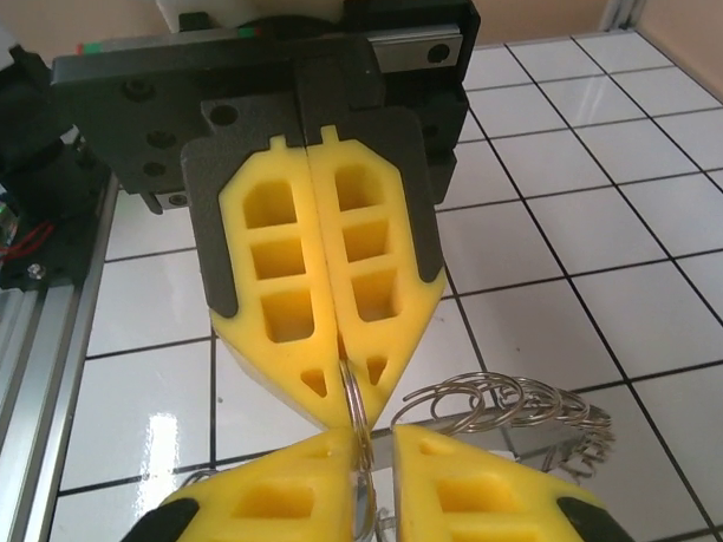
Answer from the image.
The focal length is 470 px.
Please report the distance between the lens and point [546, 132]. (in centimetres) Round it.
53
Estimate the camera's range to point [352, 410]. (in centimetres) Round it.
9
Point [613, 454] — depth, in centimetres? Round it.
30
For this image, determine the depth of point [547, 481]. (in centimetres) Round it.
7
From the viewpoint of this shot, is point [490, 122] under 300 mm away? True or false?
False.
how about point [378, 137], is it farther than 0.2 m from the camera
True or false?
False.
